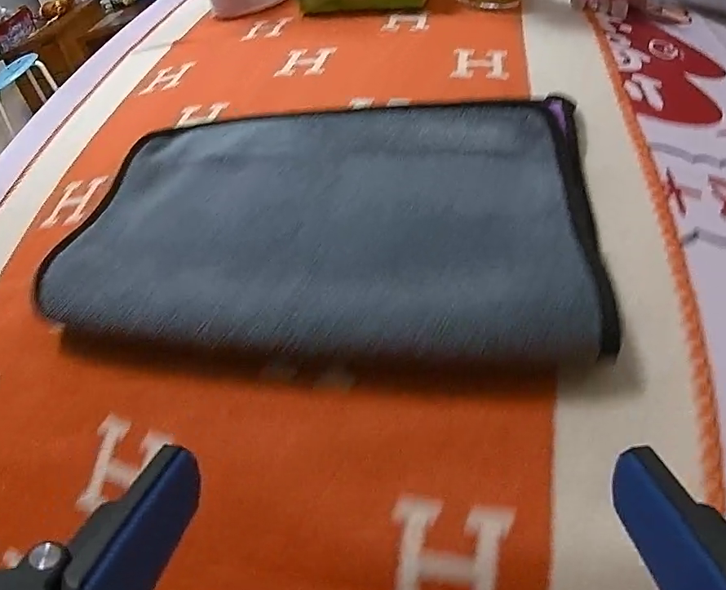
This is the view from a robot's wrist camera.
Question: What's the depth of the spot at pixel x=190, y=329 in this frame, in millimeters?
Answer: Maybe 222 mm.

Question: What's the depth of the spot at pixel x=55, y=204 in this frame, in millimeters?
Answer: Maybe 350 mm.

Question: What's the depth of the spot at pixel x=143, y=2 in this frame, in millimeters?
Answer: Maybe 2023 mm.

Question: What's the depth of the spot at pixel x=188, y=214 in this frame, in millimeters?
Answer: Maybe 285 mm.

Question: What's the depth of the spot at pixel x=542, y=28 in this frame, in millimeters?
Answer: Maybe 396 mm.

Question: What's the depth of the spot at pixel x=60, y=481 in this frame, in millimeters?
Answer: Maybe 207 mm.

